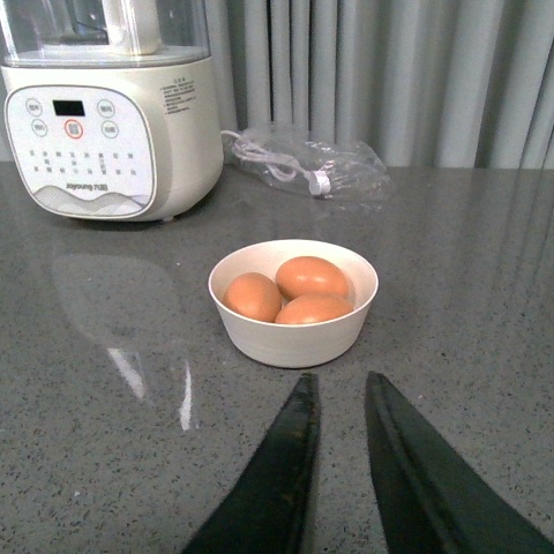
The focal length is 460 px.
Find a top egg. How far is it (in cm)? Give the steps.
Pixel: (305, 274)
Edge pixels: (276, 278), (346, 277)
Span in pixels = √((346 − 276)² + (278 − 277)²) = 70 px
Physical span ≈ 5.4 cm
Depth = focal length × physical span / span in pixels = 460 × 5.4 / 70 = 35.5 cm
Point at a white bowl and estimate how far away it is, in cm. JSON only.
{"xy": [276, 345], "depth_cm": 28.9}
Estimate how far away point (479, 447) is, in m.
0.254
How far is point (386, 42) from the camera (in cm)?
64.9
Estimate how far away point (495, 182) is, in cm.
65.3
